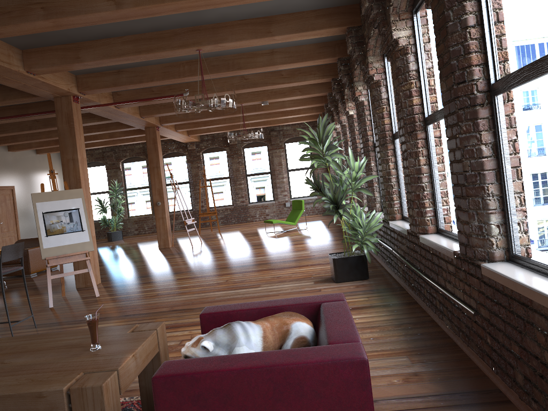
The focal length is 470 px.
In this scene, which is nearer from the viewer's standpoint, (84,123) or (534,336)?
(534,336)

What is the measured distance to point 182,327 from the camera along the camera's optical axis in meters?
4.68

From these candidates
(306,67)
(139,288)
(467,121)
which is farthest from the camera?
(306,67)

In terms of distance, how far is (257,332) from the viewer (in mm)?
2372

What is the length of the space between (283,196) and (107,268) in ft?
26.7

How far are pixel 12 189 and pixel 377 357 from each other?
13.3 metres

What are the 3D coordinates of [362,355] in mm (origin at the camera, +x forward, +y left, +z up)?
(1851, -344, -672)

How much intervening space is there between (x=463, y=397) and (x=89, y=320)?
2067 mm

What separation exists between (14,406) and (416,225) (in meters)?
3.46

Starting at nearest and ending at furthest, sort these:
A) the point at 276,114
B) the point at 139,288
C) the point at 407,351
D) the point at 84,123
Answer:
1. the point at 407,351
2. the point at 139,288
3. the point at 84,123
4. the point at 276,114

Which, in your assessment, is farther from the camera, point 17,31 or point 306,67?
point 306,67

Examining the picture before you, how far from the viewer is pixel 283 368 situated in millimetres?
1846

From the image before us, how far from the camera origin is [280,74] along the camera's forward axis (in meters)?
8.84

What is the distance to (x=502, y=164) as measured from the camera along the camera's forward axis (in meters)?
2.75

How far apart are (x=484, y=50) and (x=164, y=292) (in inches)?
202

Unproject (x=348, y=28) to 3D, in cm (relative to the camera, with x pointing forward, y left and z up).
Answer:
(587, -92, 192)

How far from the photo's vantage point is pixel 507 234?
2779 millimetres

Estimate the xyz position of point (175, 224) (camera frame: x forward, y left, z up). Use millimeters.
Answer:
(16858, 3511, -1455)

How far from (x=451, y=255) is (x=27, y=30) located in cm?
450

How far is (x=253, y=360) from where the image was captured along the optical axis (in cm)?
193

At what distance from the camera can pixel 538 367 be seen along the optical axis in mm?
2225

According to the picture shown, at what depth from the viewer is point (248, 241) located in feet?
37.2

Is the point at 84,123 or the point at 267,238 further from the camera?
the point at 267,238
